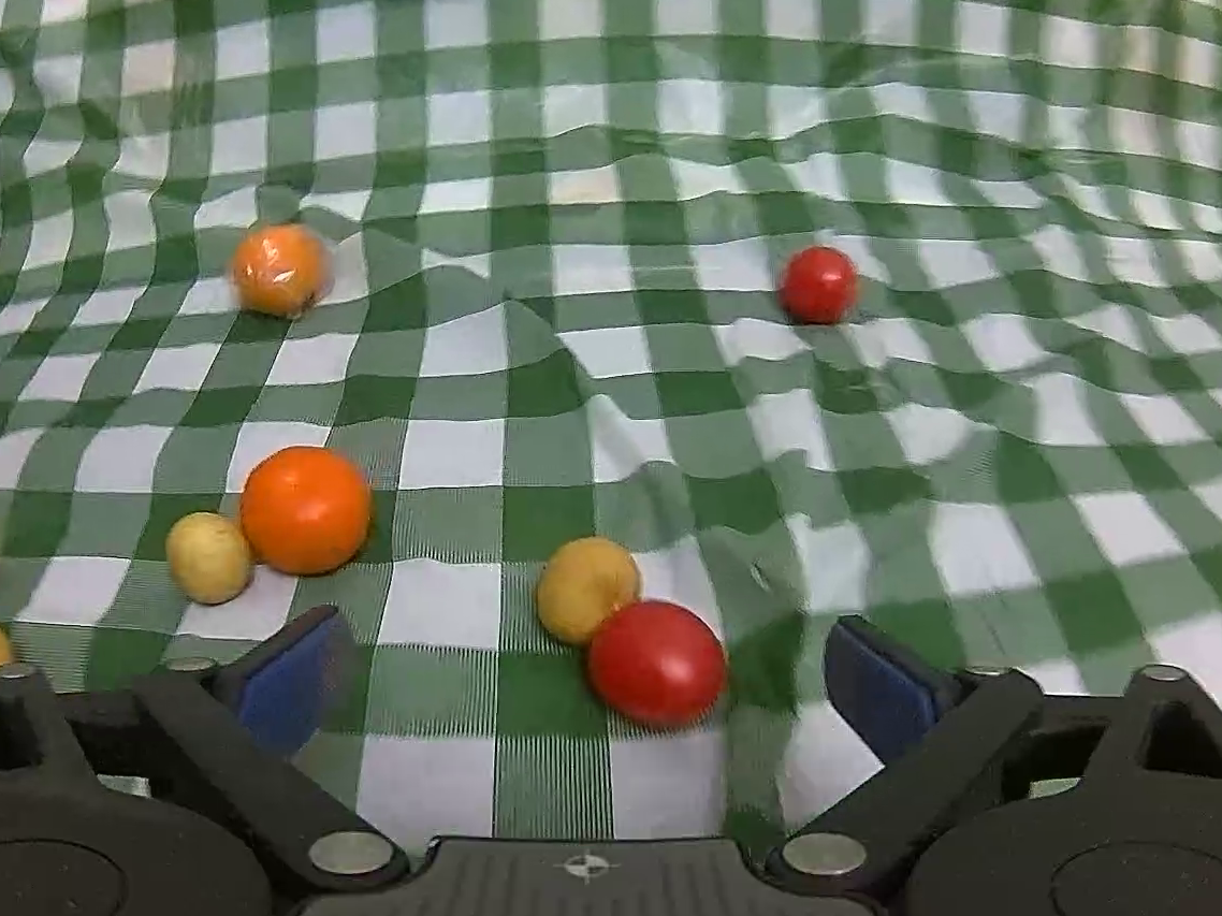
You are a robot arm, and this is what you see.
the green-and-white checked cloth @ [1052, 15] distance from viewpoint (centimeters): 36.8
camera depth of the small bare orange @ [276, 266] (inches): 12.0
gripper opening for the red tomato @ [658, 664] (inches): 1.3
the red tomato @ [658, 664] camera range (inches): 7.0
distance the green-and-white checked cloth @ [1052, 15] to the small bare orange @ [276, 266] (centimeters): 44.0
